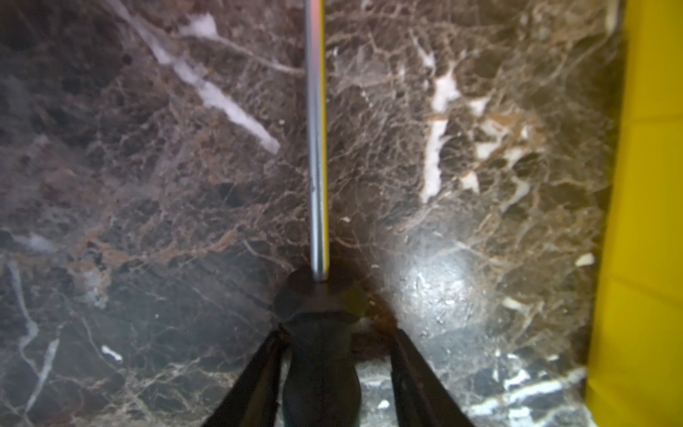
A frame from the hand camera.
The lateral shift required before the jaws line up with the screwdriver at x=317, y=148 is 0.5 cm left.
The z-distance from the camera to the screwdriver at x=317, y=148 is 7.9 cm.
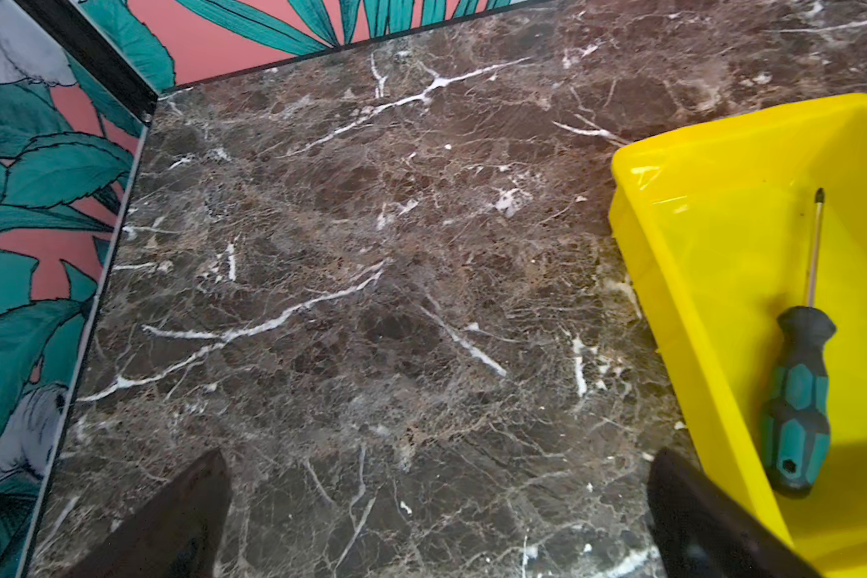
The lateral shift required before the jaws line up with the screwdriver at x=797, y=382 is 22.0 cm right.
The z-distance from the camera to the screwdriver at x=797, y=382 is 25.5 cm.
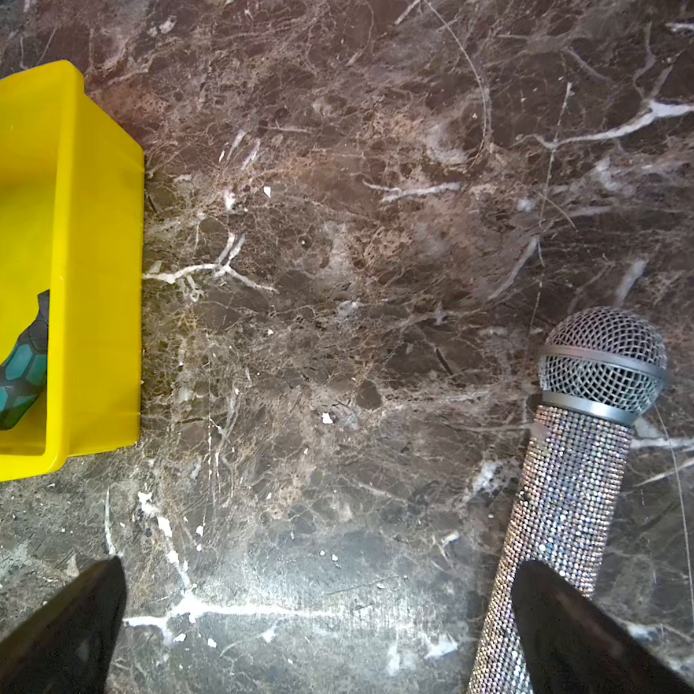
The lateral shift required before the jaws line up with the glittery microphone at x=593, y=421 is 12.3 cm right.
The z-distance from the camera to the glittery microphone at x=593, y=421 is 17.0 cm.
